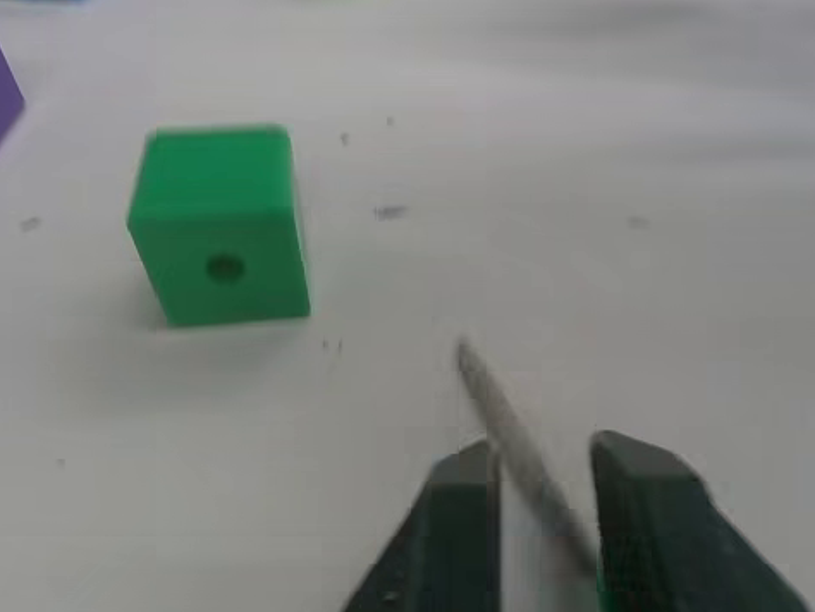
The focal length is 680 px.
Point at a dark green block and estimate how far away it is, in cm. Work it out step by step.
Location: (217, 224)
Opposite edges: (205, 129), (224, 324)
Size in the image = sqrt((224 - 205)**2 + (324 - 129)**2) = 196 px
Real size ~ 3.9 cm
Distance from the camera = focal length * real size / size in the image = 680 * 3.9 / 196 = 13.5 cm
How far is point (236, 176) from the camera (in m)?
0.128
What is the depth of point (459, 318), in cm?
14.7
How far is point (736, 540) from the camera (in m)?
0.072
